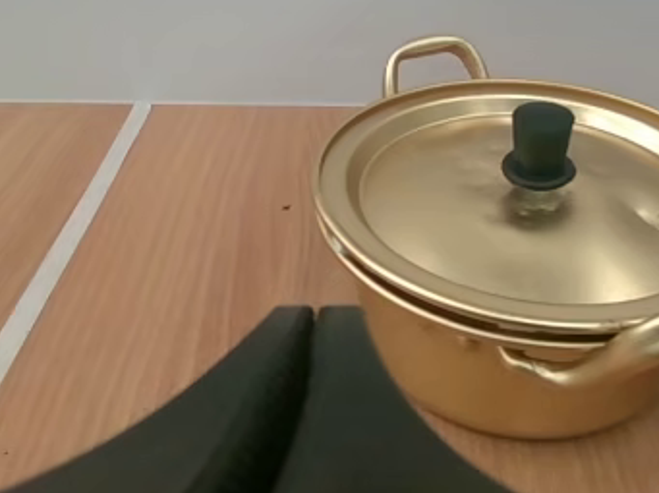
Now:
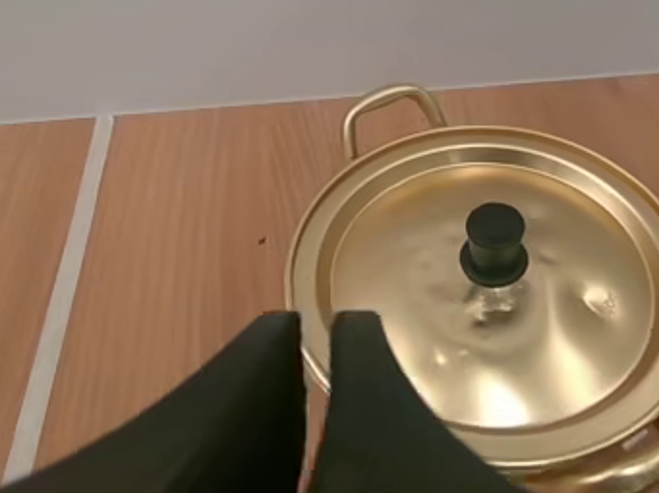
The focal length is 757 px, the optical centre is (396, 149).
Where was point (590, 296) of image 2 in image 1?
[644, 209]
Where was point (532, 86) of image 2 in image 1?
hidden
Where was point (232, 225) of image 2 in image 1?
[257, 194]
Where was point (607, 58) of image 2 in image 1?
[652, 89]
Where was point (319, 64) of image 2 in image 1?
[362, 67]
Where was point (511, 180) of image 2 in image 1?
hidden
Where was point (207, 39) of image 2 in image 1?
[255, 27]
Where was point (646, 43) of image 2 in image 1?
out of view
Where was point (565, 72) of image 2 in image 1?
hidden
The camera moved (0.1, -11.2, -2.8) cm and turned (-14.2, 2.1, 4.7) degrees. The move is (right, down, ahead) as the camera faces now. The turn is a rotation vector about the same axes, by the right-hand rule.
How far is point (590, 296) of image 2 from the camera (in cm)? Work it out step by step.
Same point in image 1: (644, 209)
Lens distortion: small
With the camera's turn undone = (644, 209) rotated by (14.2, -2.1, -4.7) degrees = (613, 1)
Shift in y = 1 − 296 = -295 px
Pixels from centre = 1 − 149 = -148 px
Depth = (focal length × move down − pixels from centre × move ahead) ÷ shift = (757 × (-11.2) − (-148) × (-2.8)) ÷ (-295) = (-8478.4 − 414.4) ÷ (-295) = -8892.8 ÷ (-295) = 30.1 cm
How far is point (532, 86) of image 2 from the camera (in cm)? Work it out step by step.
Same point in image 1: hidden, so can't triangulate
Depth ≈ 50.7 cm
